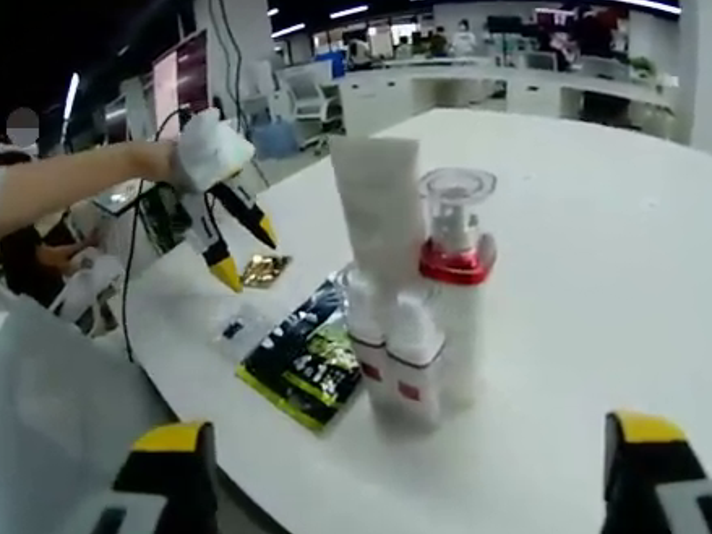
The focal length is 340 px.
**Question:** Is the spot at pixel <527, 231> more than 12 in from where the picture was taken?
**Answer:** yes

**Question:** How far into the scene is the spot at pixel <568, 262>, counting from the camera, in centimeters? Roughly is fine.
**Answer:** approximately 33 cm

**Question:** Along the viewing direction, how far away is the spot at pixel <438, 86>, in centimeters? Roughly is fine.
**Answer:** approximately 265 cm

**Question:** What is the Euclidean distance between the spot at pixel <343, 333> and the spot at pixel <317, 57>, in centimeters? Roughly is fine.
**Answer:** approximately 385 cm

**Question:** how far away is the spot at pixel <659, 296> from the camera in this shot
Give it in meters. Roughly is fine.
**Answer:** approximately 0.25 m

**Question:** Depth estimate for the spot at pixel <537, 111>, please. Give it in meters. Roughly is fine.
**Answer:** approximately 1.88 m

